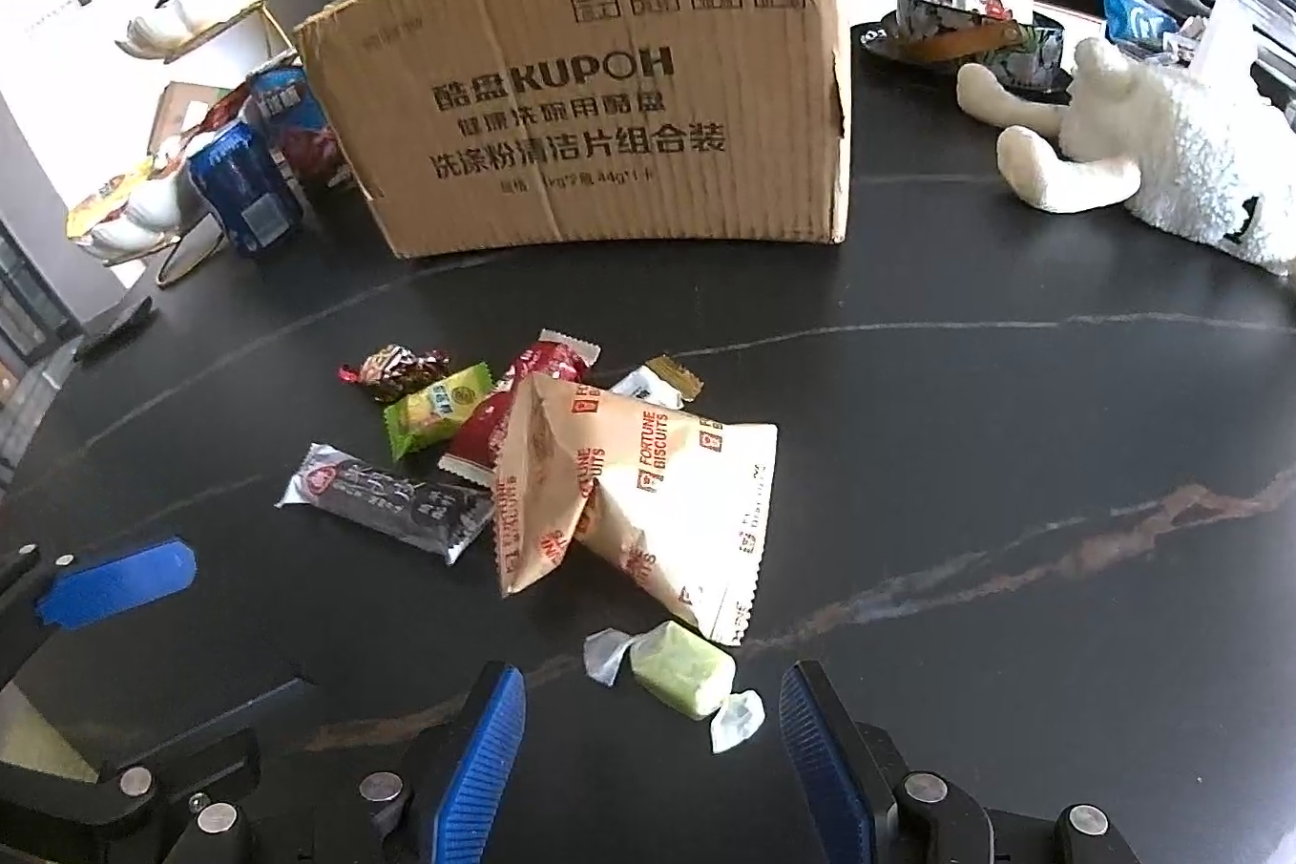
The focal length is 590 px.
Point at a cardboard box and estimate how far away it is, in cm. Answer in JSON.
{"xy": [640, 73], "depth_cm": 17.6}
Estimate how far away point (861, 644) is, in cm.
15.1
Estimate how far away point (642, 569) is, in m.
0.15
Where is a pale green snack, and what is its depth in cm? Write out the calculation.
Pixel: (682, 668)
Edges: (634, 641), (727, 696)
Apparent span = √((727 − 634)² + (696 − 641)²) = 108 px
Real span ≈ 2.8 cm
Depth = focal length × real span ÷ apparent span = 590 × 2.8 ÷ 108 = 15.3 cm
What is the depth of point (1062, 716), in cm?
12.8
